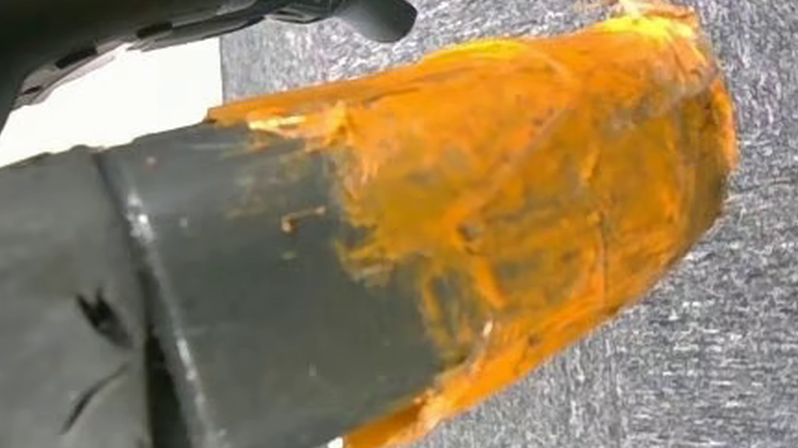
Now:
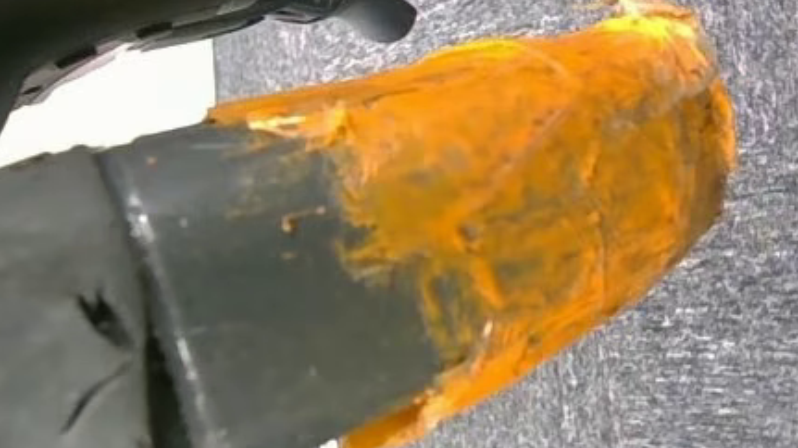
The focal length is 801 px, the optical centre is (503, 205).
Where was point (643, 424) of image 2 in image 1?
[651, 419]
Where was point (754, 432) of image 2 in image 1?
[762, 424]
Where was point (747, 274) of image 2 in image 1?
[753, 267]
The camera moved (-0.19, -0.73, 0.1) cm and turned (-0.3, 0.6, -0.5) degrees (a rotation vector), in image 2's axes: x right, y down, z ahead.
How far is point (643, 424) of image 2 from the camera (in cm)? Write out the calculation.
Same point in image 1: (651, 419)
Lens distortion: small
Corrected for the turn = (651, 419) rotated by (0.3, -0.6, 0.5) degrees = (640, 415)
Parallax in y = 415 - 424 = -9 px, too small to triangulate
Estimated depth ≈ 68.6 cm
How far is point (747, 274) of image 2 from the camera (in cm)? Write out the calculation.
Same point in image 1: (753, 267)
Lens distortion: small
Corrected for the turn = (753, 267) rotated by (0.3, -0.6, 0.5) degrees = (743, 265)
Parallax in y = 265 - 274 = -9 px, too small to triangulate
Estimated depth ≈ 60.6 cm
